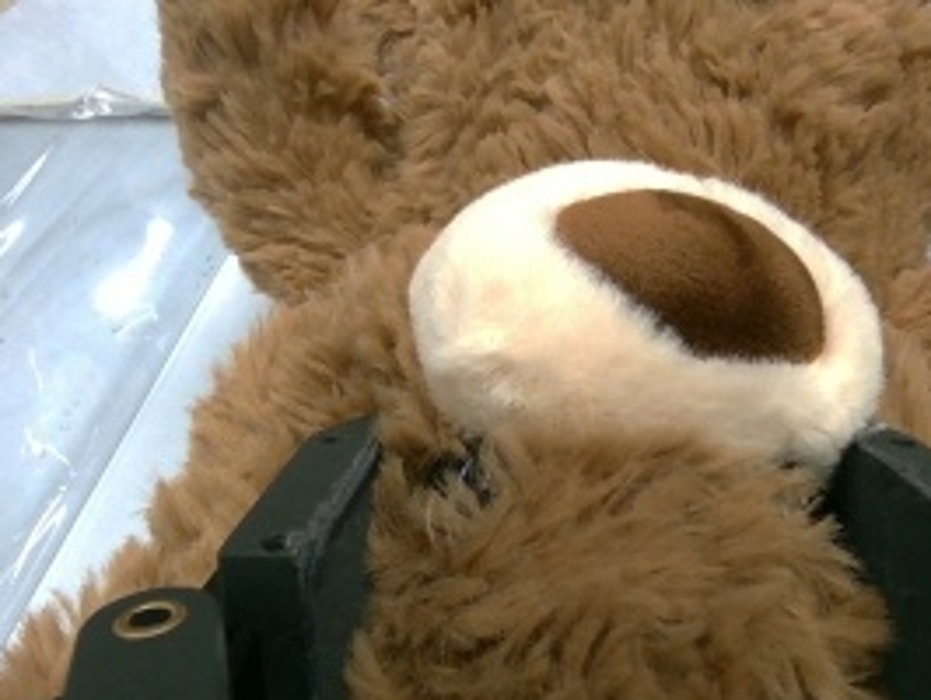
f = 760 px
Before I go further, how long is the cream muzzle? Don't use digits.
Answer:
Six centimetres.
